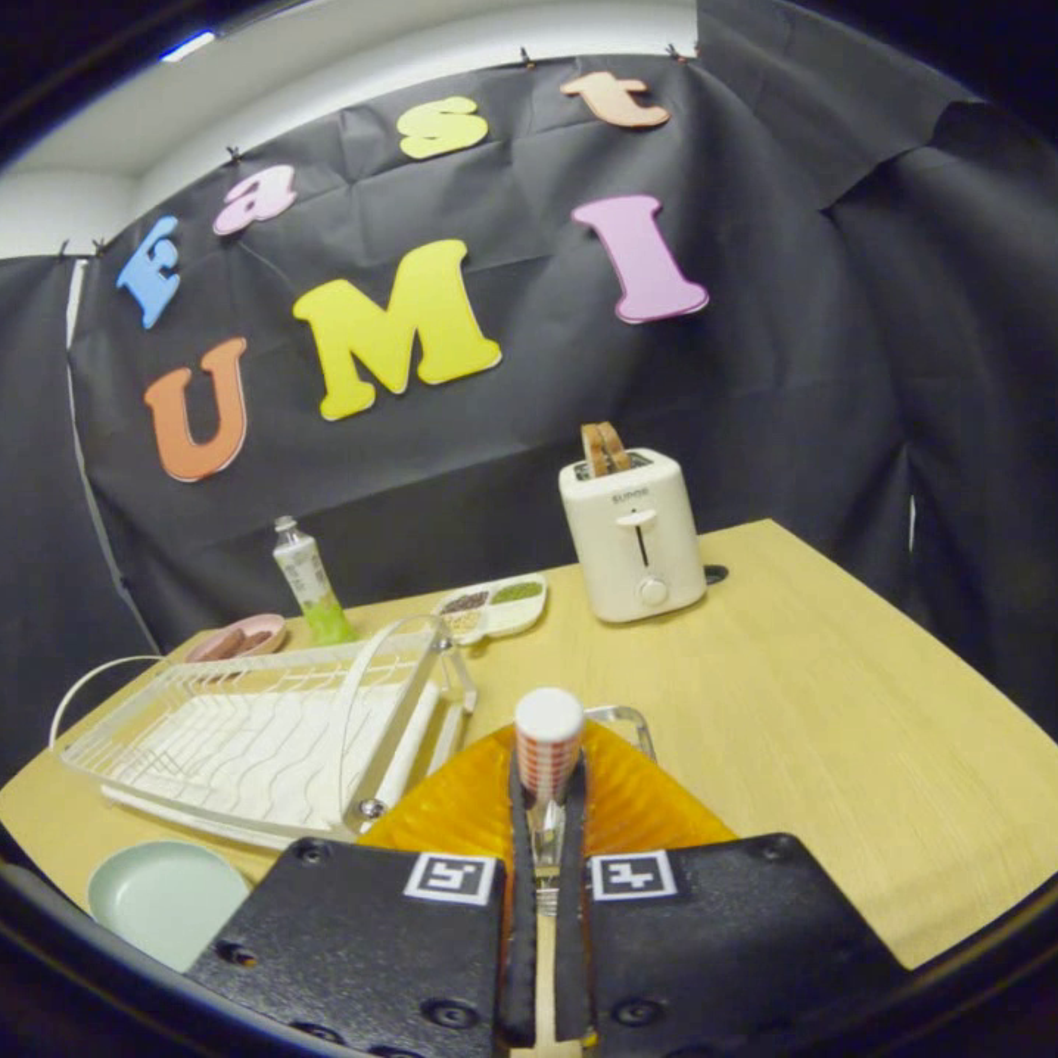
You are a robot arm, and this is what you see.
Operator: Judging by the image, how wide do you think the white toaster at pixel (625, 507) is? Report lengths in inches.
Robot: Probably around 4.8 inches.
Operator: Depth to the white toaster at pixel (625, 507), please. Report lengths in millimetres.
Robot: Estimated at 458 millimetres.
